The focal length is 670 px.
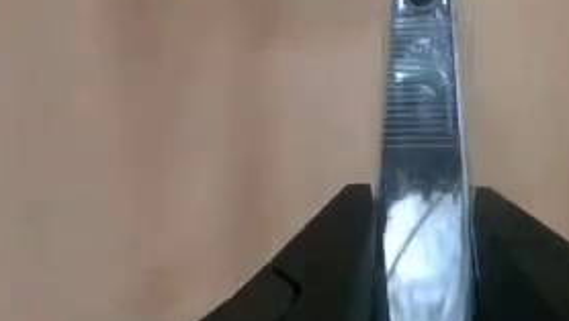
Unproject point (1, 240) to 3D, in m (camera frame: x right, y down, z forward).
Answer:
(-0.097, 0.027, 0.247)

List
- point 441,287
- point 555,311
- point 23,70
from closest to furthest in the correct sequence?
point 555,311
point 441,287
point 23,70

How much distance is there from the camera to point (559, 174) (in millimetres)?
204

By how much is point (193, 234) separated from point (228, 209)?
15 mm

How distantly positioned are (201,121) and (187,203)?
28 millimetres

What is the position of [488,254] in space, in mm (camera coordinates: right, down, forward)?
(26, 12, 84)

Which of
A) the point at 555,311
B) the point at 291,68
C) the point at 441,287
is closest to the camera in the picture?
the point at 555,311

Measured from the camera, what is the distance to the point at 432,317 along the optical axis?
0.09 meters

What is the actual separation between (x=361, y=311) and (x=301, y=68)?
15.1 cm

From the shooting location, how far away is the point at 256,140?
226 mm

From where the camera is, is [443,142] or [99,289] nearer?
[443,142]

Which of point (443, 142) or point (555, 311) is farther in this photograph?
point (443, 142)

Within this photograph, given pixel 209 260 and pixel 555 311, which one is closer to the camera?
pixel 555 311

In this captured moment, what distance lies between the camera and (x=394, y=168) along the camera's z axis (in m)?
0.10

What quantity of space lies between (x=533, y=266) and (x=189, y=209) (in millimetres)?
169

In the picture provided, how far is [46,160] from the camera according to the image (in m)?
0.24

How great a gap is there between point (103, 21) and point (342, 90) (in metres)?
0.09

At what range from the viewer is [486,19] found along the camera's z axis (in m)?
0.21

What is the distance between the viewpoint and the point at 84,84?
23.9cm

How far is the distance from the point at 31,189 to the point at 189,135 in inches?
2.35

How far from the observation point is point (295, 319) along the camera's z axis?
6.5cm

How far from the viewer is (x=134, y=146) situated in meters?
0.24

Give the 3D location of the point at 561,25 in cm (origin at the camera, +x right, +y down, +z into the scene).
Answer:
(8.9, -4.3, 20.2)
